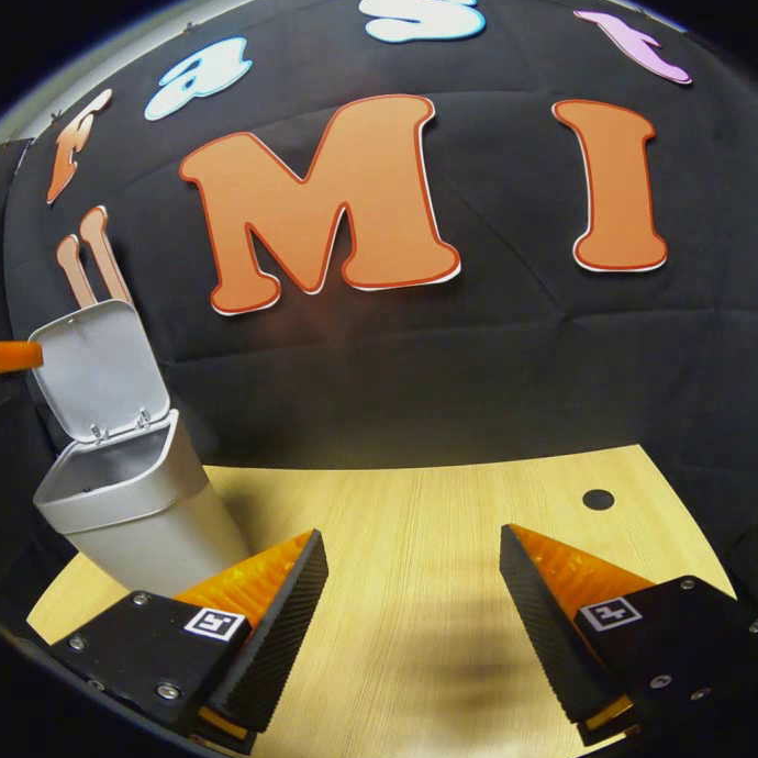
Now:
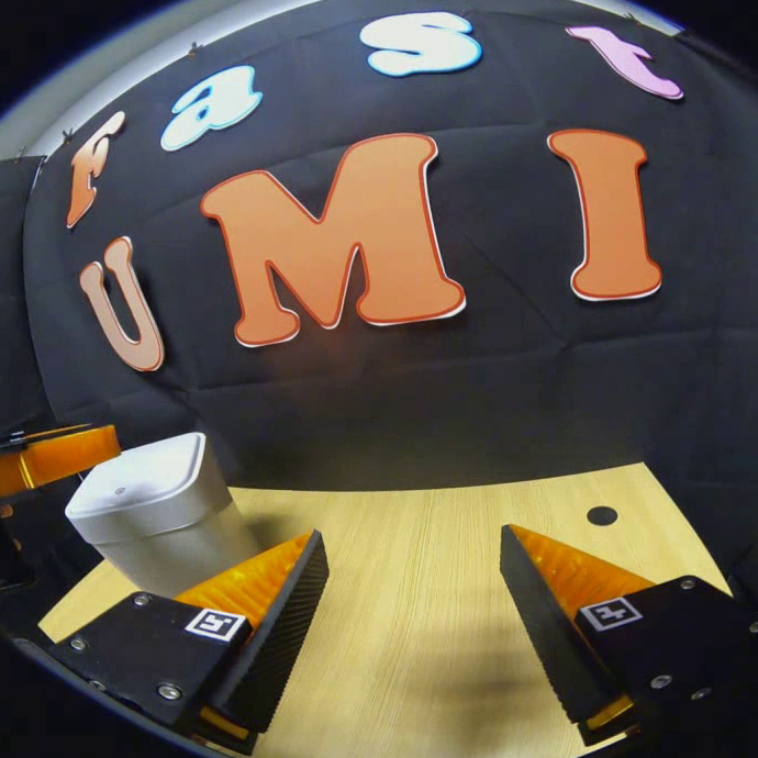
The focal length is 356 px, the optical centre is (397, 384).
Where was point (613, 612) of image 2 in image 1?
on the gripper
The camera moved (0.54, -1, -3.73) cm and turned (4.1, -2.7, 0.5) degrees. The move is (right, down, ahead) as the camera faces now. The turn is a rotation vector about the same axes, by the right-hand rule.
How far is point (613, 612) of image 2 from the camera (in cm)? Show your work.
Match in image 1: it moves with the camera, so can't triangulate
Depth by eye ≈ 5.9 cm
